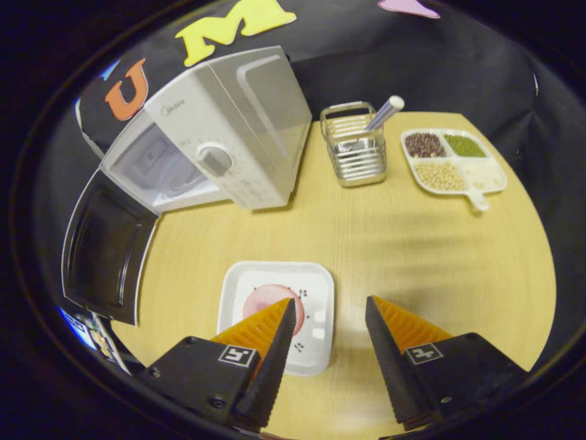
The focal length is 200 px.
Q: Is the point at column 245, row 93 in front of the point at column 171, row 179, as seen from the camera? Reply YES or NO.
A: YES
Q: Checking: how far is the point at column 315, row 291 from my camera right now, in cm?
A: About 20.4 cm.
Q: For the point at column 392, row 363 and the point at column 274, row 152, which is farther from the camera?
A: I think the point at column 274, row 152.
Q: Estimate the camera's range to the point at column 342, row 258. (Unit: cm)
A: The point at column 342, row 258 sits about 21.9 cm away.
